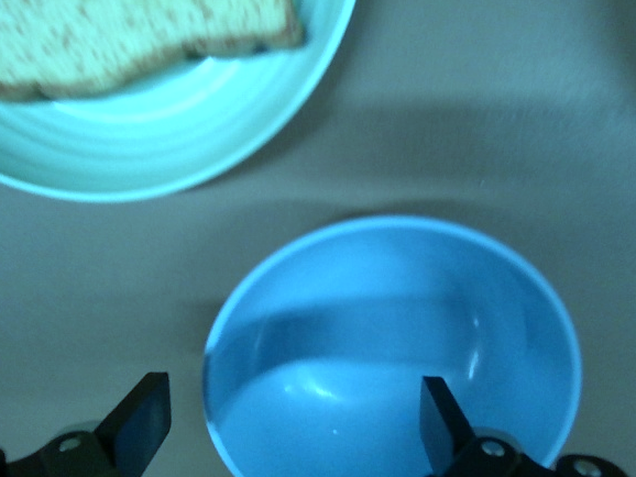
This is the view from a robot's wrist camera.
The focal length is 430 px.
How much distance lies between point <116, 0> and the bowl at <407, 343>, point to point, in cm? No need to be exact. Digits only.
18
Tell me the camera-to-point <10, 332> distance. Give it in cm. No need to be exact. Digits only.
21
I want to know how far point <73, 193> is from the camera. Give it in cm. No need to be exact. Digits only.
16
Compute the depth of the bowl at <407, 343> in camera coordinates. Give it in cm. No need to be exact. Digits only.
20
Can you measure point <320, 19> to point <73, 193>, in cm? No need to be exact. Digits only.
11
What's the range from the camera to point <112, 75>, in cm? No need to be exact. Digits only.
15
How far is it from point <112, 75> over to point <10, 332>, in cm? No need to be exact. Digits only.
14
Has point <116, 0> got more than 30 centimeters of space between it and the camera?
no
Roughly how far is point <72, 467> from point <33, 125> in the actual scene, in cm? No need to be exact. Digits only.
14
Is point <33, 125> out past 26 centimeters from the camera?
no
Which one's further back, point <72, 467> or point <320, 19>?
point <320, 19>
